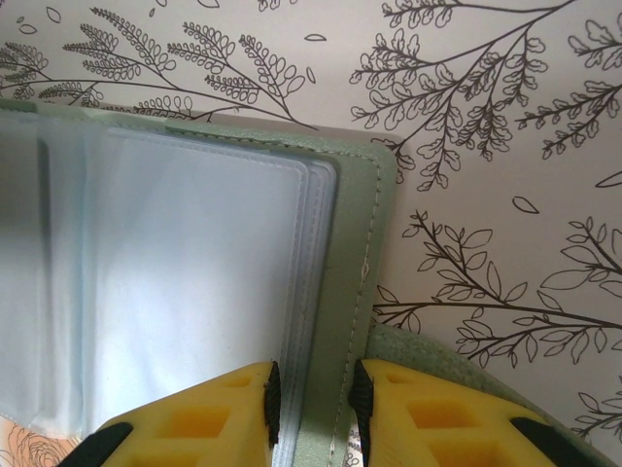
<question>Does the camera see the spot at x=107, y=143 from a shorter distance than the spot at x=547, y=85?</question>
<answer>no</answer>
<question>Give me the range from the camera to the spot at x=54, y=281.</question>
<answer>111 millimeters</answer>
<question>What distance separates the spot at x=500, y=304 from the camera?</question>
<answer>84 millimeters</answer>
<question>I want the one farther from the camera, the spot at x=33, y=180 or the spot at x=345, y=174.</question>
<answer>the spot at x=33, y=180</answer>
<question>How far from the camera would you say the spot at x=191, y=193 is?</question>
<answer>93 millimeters</answer>
<question>Say how far the spot at x=191, y=193 is from the spot at x=547, y=85.</question>
<answer>81 millimeters</answer>
